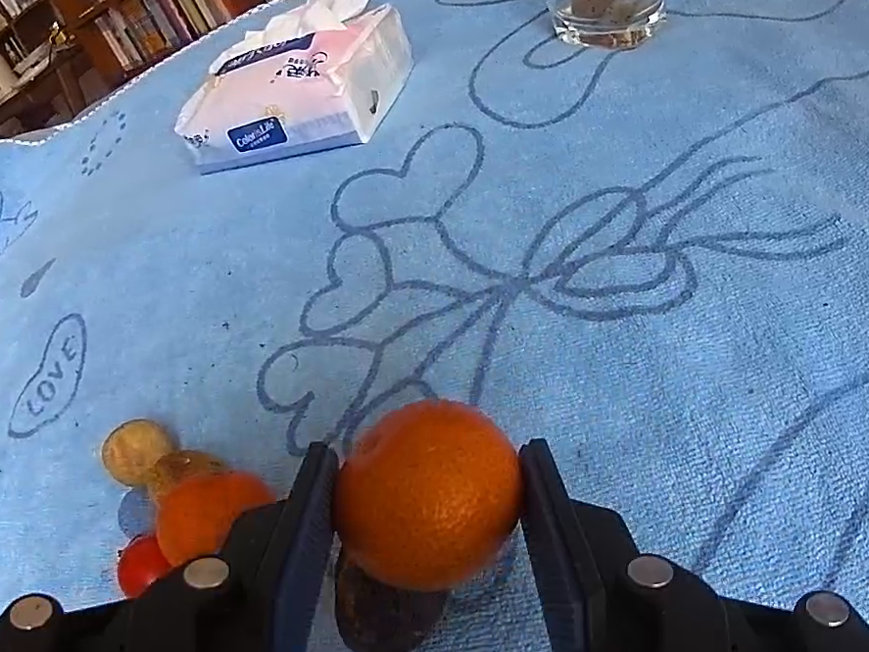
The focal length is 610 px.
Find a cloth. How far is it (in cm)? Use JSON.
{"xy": [816, 296], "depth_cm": 16.2}
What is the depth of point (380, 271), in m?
0.242
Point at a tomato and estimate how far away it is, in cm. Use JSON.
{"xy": [141, 562], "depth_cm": 16.3}
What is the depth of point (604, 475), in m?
0.155
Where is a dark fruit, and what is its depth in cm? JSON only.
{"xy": [381, 624], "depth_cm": 12.7}
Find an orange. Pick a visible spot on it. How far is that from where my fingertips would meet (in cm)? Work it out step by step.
Where the fingertips would meet: at (433, 468), depth ≈ 12.9 cm
Orange: at (430, 486), depth ≈ 10.1 cm
Forward = object depth - fingertip depth = 10.1 - 12.9 = -2.8 cm
Right of the fingertips ≈ -0.1 cm
Down from the fingertips ≈ -0.5 cm
Distance = √(forward² + right² + down²) = √((-2.8)² + (-0.1)² + (-0.5)²) = 2.8 cm
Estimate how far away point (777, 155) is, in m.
0.204
